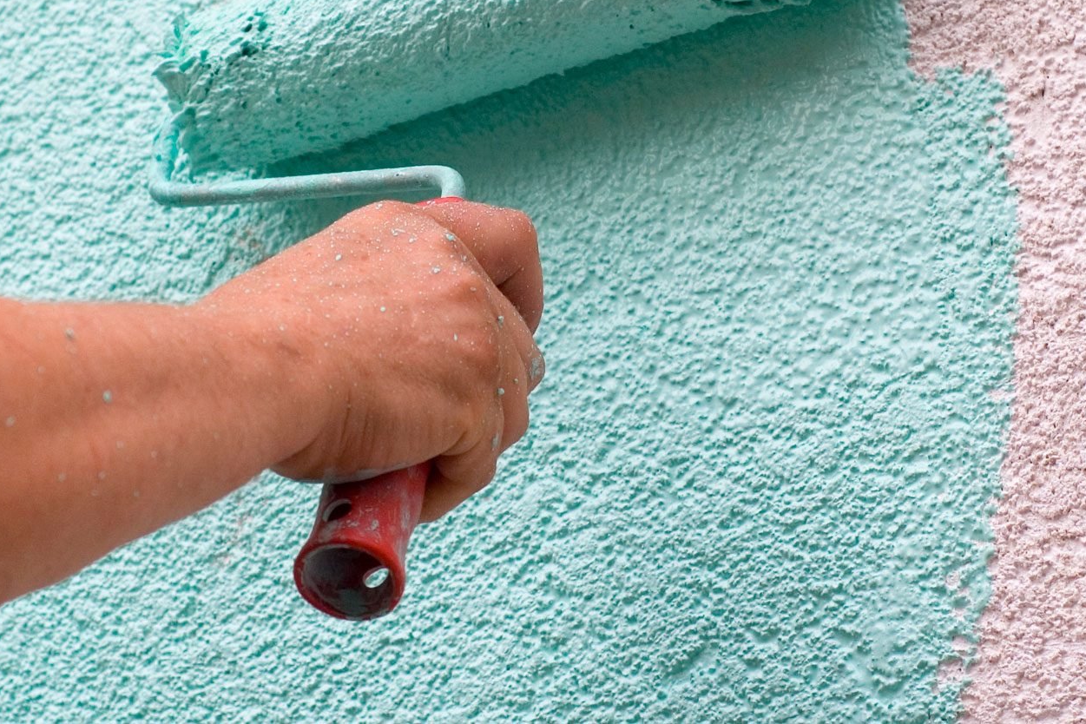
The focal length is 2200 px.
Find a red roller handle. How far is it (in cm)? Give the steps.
Pixel: (362, 542)
Edges: (334, 615), (456, 198)
Span in pixels = √((456 − 334)² + (615 − 198)²) = 434 px
Real span ≈ 11.8 cm
Depth = focal length × real span ÷ span in pixels = 2200 × 11.8 ÷ 434 = 59.8 cm
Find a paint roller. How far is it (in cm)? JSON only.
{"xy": [483, 47], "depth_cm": 76.1}
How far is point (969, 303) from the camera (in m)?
0.72
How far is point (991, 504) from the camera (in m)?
0.70
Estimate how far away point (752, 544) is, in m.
0.72
